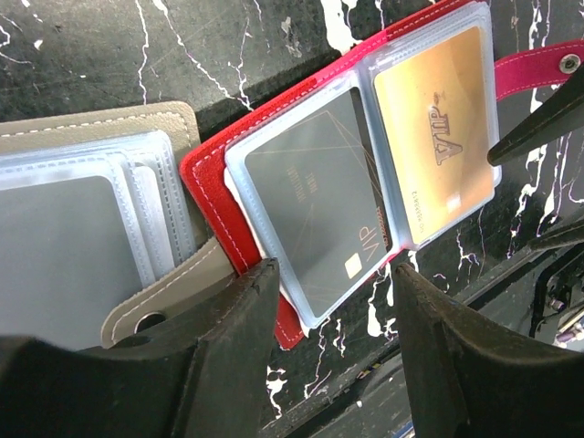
If a tool sweeps the grey VIP card at pixel (x=311, y=168) rightward in the camera image, does the grey VIP card at pixel (x=311, y=168) get closer to the gold card at pixel (x=429, y=88)? yes
If the grey VIP card at pixel (x=311, y=168) drifted to the right in the image and the gold card at pixel (x=429, y=88) didn't move, would the two get closer horizontally? yes
